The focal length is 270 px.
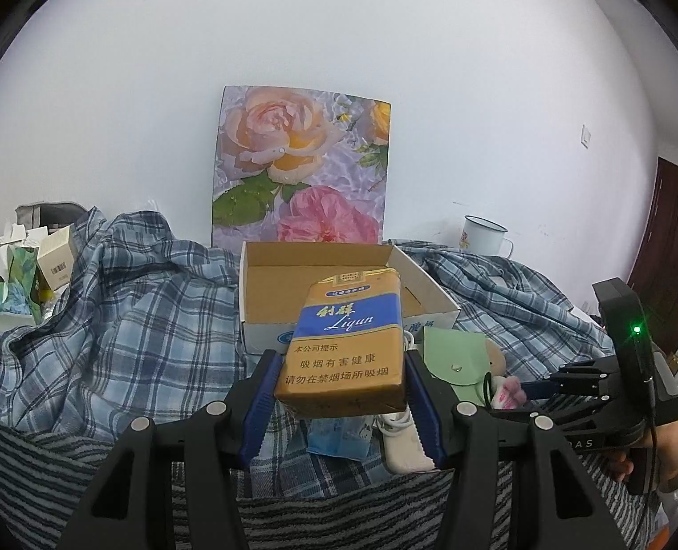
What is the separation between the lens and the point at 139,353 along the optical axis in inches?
8.16

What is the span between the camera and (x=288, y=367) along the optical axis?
0.109 meters

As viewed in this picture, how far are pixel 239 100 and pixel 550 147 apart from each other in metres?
0.926

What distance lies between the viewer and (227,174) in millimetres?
395

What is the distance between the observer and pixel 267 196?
42.3 cm

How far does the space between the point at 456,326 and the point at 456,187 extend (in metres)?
0.406

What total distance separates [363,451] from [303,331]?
100 millimetres

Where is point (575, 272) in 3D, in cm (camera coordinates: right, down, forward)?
(122.5, -2.5, 102.6)

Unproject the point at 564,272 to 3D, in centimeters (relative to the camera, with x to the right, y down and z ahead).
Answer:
(106.0, -2.4, 96.7)

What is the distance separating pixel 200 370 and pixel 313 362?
0.169 m

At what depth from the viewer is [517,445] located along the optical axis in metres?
0.056

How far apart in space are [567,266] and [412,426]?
4.270 ft

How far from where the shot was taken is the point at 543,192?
0.708 m

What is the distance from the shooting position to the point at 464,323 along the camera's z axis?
34.7 centimetres

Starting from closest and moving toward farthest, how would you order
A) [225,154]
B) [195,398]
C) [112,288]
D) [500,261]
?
[195,398], [112,288], [225,154], [500,261]

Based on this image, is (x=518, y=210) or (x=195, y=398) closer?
(x=195, y=398)

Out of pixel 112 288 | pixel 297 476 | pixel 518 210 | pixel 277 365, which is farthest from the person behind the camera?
pixel 518 210

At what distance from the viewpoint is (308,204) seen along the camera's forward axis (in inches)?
17.56

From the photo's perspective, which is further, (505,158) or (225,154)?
(505,158)

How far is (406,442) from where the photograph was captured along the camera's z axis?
0.548ft

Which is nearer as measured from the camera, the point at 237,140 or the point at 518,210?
the point at 237,140

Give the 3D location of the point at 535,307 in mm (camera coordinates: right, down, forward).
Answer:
(329, 52, 369)

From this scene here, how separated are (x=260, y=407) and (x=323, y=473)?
0.382ft
